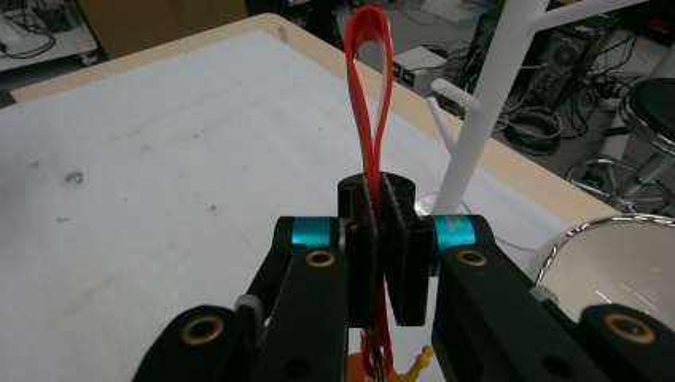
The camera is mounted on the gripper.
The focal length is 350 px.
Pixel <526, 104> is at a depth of 146.1 cm.
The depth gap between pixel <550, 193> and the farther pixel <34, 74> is 121.7 cm.
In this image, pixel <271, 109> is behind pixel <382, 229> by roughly 33.8 cm.
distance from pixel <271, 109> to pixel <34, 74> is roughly 179.6 cm
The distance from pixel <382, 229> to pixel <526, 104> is 162.2 cm.
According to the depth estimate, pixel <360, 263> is 8.2 cm from the camera.
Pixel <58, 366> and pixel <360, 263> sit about 27.1 cm from each other.
